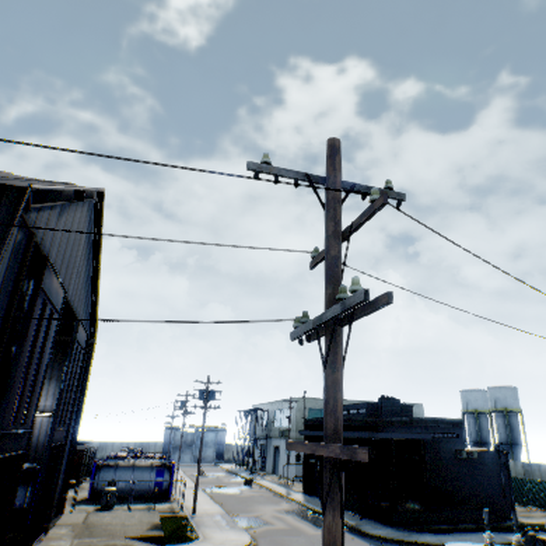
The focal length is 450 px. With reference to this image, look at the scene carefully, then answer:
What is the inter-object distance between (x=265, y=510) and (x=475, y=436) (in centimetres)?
4267

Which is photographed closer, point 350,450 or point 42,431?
point 350,450

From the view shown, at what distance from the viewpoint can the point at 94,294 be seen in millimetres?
29861

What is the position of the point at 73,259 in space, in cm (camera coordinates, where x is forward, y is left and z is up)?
(2143, 909, 73)

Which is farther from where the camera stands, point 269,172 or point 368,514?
point 368,514

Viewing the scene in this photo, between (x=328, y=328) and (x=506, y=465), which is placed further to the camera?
(x=506, y=465)

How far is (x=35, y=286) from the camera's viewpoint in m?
15.4

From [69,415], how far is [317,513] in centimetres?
2171

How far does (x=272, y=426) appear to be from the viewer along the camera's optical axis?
70.9 meters

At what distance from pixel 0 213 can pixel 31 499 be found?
23.1 meters

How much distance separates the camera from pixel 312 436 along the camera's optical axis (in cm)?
4812

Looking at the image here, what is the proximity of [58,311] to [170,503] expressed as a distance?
27.8m

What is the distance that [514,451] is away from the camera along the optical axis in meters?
61.3

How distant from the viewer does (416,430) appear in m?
36.8

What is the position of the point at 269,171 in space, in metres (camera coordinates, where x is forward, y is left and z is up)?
(5.84, 0.02, 1.36)

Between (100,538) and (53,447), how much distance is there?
539cm

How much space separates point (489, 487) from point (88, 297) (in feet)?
109

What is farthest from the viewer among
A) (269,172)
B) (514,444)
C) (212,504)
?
(514,444)

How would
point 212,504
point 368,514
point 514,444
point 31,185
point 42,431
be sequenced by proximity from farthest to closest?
point 514,444 > point 212,504 > point 368,514 > point 42,431 > point 31,185

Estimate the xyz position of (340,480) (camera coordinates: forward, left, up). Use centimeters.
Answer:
(472, -72, -208)

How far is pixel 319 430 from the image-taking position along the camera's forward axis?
152 ft

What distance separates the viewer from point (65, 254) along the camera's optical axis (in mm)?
19399

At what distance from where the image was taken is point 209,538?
1100 inches
